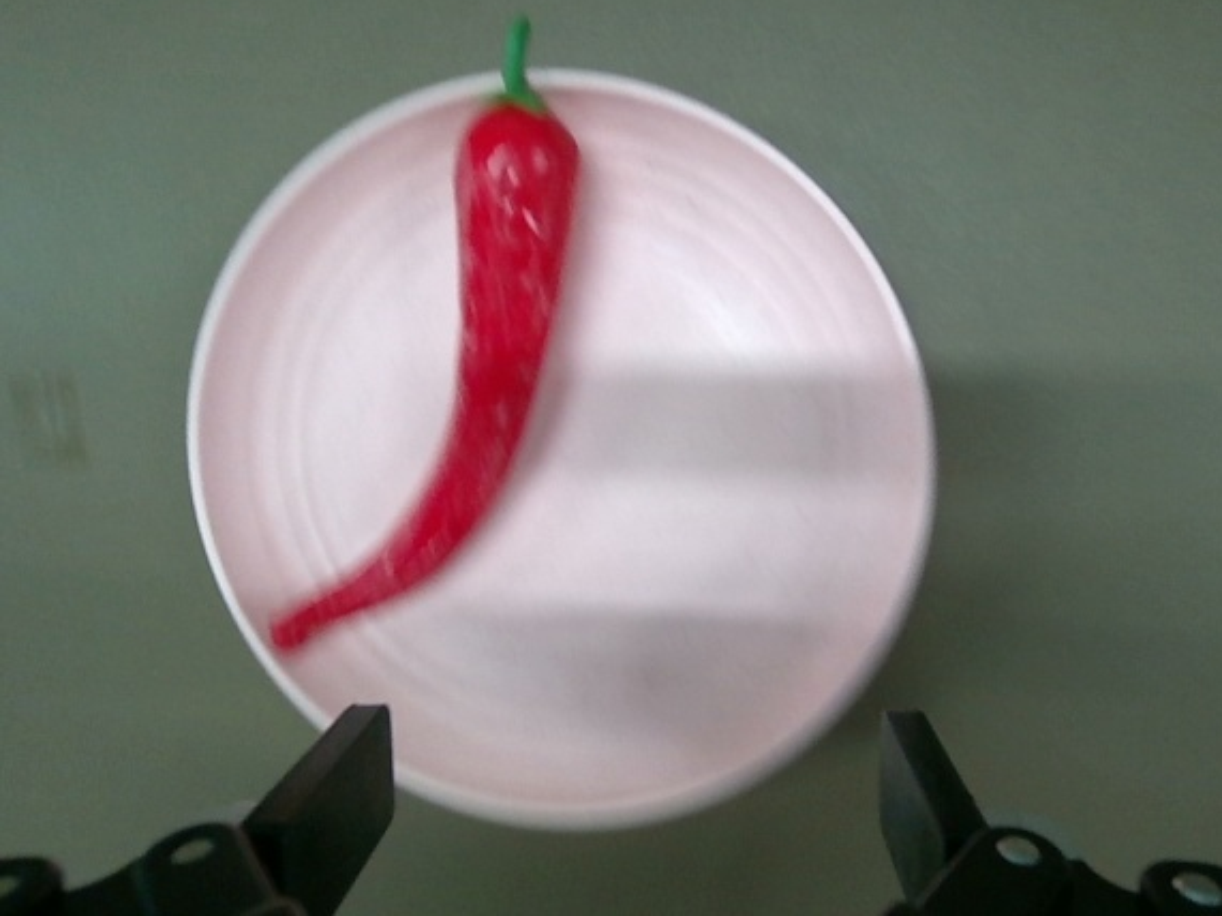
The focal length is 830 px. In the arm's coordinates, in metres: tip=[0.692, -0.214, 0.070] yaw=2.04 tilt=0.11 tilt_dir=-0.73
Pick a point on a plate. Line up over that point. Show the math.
Plate: pixel (688, 578)
Where the gripper would land: (679, 604)
Error right in the picture ≈ 0.003 m
Error up in the picture ≈ 0.008 m
Picture right, in the arm's axes = (cos(yaw), sin(yaw)) = (cos(2.04), sin(2.04)) = (-0.452, 0.892)
Picture up, in the arm's axes = (-sin(yaw), cos(yaw)) = (-0.892, -0.452)
Move = error right × picture right + error up × picture up = 0.003 × (-0.452, 0.892) + 0.008 × (-0.892, -0.452) = (-0.008, -0.001) m
New position = tip + move = (0.692, -0.214) + (-0.008, -0.001) = (0.684, -0.215) m
Length of the move = √((-0.008)² + (-0.001)²) = 0.008 m
Lined up to begin with (within 0.02 m)? 0.008 < 0.02, so yes
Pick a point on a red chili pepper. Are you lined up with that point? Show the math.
Red chili pepper: pixel (516, 157)
Where the gripper would land: (679, 604)
Error right in the picture ≈ -0.035 m
Error up in the picture ≈ 0.119 m
Picture right, in the arm's axes = (cos(yaw), sin(yaw)) = (cos(2.04), sin(2.04)) = (-0.452, 0.892)
Picture up, in the arm's axes = (-sin(yaw), cos(yaw)) = (-0.892, -0.452)
Move = error right × picture right + error up × picture up = -0.035 × (-0.452, 0.892) + 0.119 × (-0.892, -0.452) = (-0.090, -0.085) m
New position = tip + move = (0.692, -0.214) + (-0.090, -0.085) = (0.602, -0.299) m
Length of the move = √((-0.090)² + (-0.085)²) = 0.124 m
Lined up (within 0.02 m)? 0.124 ≥ 0.02, so no
